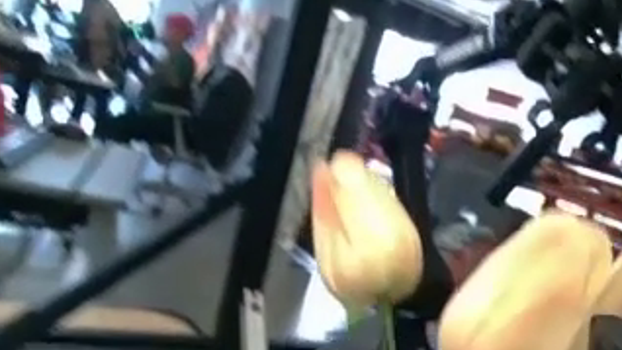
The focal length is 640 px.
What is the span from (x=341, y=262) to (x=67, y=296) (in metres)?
0.54

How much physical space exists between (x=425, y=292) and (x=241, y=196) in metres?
0.27

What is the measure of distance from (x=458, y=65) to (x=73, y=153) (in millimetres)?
884

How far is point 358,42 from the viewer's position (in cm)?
439.2

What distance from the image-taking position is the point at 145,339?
73.3cm

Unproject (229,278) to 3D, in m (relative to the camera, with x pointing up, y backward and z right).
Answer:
(-0.113, -0.707, -0.085)

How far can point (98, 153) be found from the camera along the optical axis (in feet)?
4.82

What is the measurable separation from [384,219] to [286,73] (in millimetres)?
513

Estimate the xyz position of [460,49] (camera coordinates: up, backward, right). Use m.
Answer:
(0.161, -0.814, 0.193)

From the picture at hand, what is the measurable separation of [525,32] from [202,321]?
0.50 meters

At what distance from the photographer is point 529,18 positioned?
0.69 meters

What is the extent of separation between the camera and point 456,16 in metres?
5.02

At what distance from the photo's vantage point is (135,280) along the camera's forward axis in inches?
28.04

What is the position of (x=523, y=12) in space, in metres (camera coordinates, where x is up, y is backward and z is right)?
(0.181, -0.696, 0.236)

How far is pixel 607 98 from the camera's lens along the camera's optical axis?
2.017 feet

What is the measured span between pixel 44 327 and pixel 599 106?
1.931 ft

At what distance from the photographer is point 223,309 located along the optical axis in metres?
0.71

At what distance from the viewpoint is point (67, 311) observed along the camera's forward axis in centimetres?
65.4
